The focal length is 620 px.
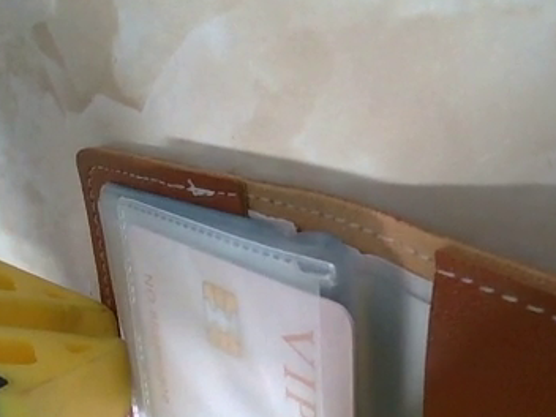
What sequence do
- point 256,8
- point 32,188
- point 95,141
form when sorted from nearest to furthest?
point 256,8
point 95,141
point 32,188

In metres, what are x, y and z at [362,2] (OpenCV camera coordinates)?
(0.011, -0.026, 0.082)

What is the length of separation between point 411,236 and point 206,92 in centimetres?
4.9

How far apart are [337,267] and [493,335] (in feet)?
0.077

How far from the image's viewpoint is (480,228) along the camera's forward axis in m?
0.076

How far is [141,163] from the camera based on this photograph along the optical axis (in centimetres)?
12.6

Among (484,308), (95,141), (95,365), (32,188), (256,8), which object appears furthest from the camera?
(32,188)

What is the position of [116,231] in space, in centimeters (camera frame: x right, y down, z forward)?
(-3.2, 0.5, 12.9)

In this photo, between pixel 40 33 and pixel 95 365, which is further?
pixel 40 33

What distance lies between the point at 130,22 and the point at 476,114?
0.076 metres

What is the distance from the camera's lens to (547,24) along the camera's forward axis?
0.212ft

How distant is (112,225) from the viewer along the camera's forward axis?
0.427 feet

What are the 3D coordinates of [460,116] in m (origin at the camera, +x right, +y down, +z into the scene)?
(0.022, -0.011, 0.075)

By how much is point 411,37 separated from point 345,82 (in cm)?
1.3

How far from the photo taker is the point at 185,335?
0.113 m

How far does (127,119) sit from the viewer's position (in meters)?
0.134

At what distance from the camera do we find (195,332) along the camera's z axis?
10.9 centimetres

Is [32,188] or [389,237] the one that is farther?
[32,188]

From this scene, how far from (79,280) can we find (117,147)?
0.051 metres

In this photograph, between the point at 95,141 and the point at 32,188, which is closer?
the point at 95,141

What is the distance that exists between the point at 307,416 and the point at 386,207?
32 millimetres

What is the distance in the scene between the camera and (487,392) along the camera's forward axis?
68 mm

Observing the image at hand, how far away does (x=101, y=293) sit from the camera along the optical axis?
15.7 centimetres
